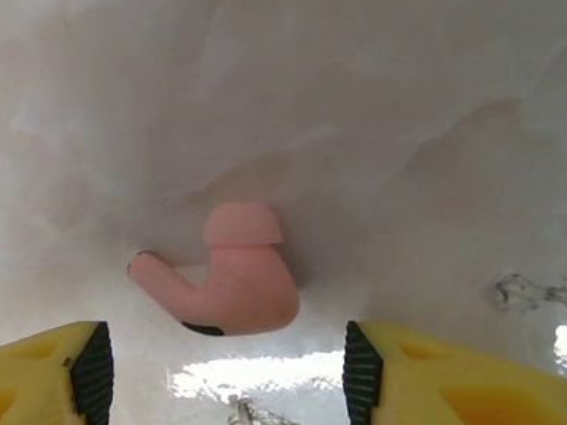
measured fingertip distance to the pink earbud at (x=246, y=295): 9 millimeters
